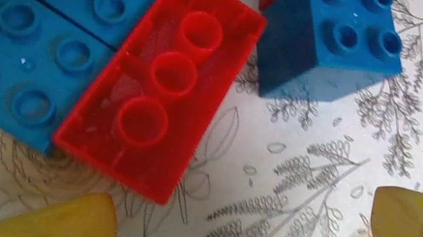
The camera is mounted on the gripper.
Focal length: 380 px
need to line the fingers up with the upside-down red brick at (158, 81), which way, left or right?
left
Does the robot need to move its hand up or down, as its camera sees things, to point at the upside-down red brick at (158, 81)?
up
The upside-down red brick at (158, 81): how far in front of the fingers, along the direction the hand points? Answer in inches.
1.0 inches
